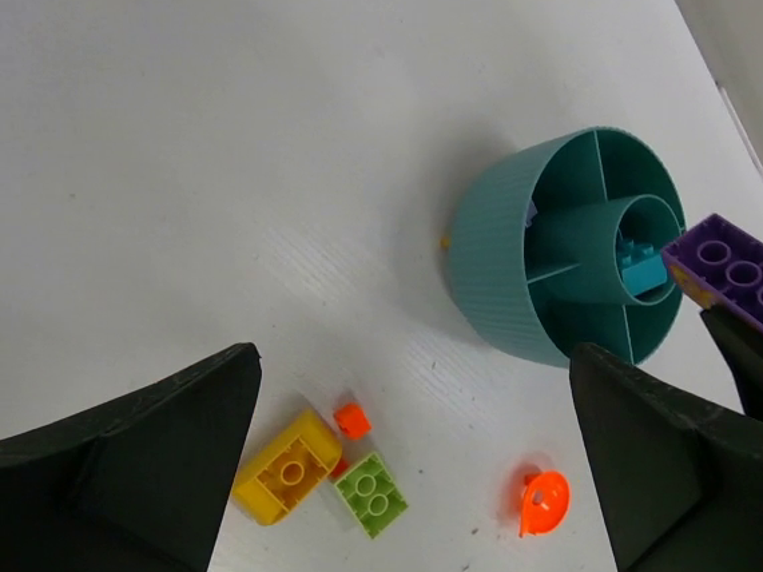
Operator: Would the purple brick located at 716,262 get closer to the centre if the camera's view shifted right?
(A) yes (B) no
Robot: (A)
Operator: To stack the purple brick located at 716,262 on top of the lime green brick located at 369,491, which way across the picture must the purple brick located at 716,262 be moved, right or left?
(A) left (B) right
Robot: (A)
